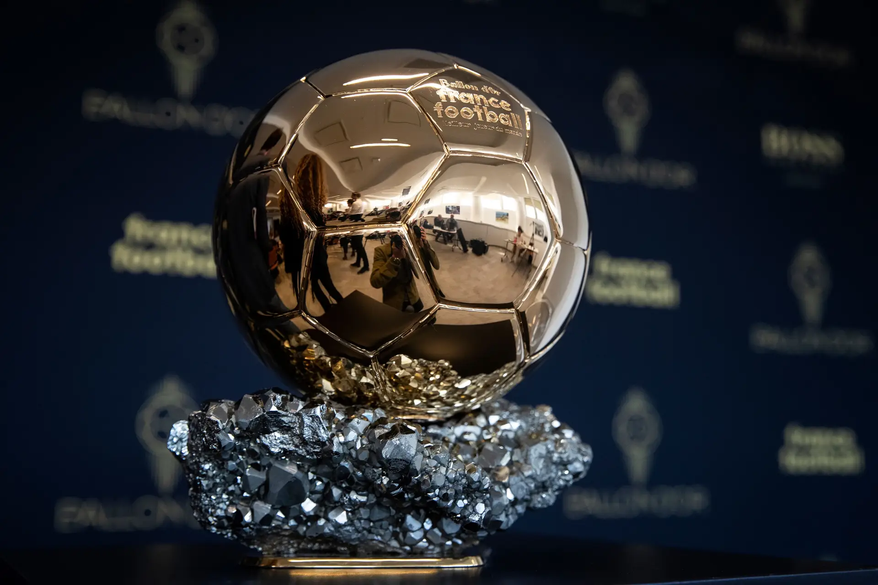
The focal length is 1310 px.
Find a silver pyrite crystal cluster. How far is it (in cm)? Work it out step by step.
Position in the image: (368, 474)
Edges: (189, 474), (586, 470)
Size in the image = sqrt((586 - 189)^2 + (474 - 470)^2) = 397 px
Actual size: about 23.8 cm
Depth = focal length * actual size / size in the image = 1310 * 23.8 / 397 = 78.5 cm
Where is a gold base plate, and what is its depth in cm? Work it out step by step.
Position in the image: (362, 563)
Edges: (241, 563), (484, 563)
Size in the image = 484 - 241 = 243 px
Actual size: about 14.5 cm
Depth = focal length * actual size / size in the image = 1310 * 14.5 / 243 = 78.2 cm
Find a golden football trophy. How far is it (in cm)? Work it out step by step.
Position in the image: (390, 316)
Edges: (348, 566), (436, 54)
Size in the image = sqrt((436 - 348)^2 + (566 - 54)^2) = 520 px
Actual size: about 30.7 cm
Depth = focal length * actual size / size in the image = 1310 * 30.7 / 520 = 77.3 cm
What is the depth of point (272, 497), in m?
0.776
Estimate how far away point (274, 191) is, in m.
0.757
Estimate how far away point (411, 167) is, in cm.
74.0
